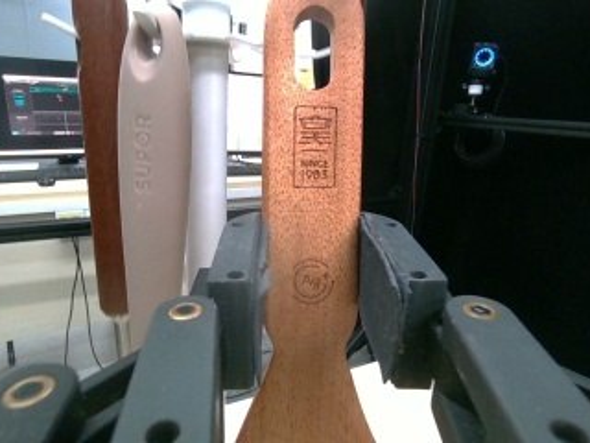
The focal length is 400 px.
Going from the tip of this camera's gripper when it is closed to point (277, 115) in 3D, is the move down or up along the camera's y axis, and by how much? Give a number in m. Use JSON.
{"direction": "up", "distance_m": 0.032}

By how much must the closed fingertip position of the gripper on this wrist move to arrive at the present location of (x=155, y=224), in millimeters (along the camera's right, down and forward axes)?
(-48, -7, 11)

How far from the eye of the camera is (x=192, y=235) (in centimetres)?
17.2

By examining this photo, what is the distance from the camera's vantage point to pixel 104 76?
130 mm

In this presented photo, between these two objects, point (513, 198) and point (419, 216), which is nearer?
point (513, 198)

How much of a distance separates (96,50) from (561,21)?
1317 millimetres

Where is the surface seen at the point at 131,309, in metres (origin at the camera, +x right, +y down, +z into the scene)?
(-0.057, 0.031, 0.137)

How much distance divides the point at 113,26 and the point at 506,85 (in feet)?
4.47

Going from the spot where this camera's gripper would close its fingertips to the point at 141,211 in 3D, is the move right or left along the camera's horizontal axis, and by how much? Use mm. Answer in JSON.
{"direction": "left", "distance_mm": 52}

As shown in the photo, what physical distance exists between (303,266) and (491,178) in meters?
1.39

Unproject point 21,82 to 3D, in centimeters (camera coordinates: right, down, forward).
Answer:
(-96.1, -48.9, 134.4)

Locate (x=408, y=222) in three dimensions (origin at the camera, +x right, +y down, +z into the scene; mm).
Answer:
(399, 4, 1441)

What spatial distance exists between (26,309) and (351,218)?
1479mm

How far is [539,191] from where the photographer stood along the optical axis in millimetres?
1196

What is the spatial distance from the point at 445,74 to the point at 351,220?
4.653ft

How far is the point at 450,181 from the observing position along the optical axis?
1.45 metres

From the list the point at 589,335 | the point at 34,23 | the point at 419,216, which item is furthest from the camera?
the point at 34,23

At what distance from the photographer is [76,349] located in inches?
56.43

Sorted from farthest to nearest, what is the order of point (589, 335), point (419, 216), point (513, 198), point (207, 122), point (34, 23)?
point (34, 23), point (419, 216), point (513, 198), point (589, 335), point (207, 122)

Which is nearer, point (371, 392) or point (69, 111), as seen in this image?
point (371, 392)

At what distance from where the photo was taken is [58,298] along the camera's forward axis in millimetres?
1289

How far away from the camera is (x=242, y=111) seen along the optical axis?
5.628 feet

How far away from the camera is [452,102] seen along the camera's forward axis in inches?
52.68

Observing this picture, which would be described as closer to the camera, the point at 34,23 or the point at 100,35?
the point at 100,35

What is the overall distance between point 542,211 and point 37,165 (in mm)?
1727

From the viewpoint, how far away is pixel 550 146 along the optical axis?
1.15m

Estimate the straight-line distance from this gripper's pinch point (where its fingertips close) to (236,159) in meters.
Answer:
1.71
